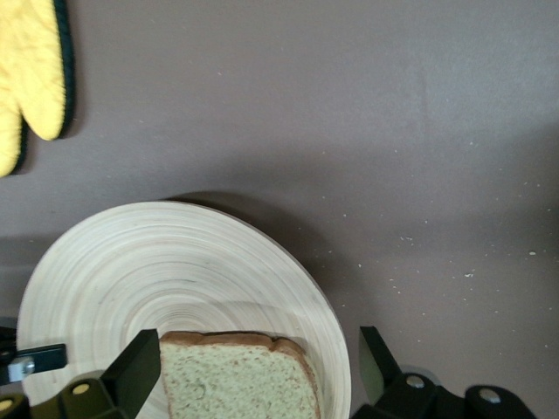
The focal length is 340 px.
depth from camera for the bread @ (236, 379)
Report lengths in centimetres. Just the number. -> 29.2
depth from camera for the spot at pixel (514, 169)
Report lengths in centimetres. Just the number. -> 24.6
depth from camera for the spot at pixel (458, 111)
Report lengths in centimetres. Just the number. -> 24.5
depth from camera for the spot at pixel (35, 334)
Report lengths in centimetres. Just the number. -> 32.0
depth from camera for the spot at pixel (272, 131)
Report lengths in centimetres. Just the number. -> 27.4
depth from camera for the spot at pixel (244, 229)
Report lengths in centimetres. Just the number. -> 26.3
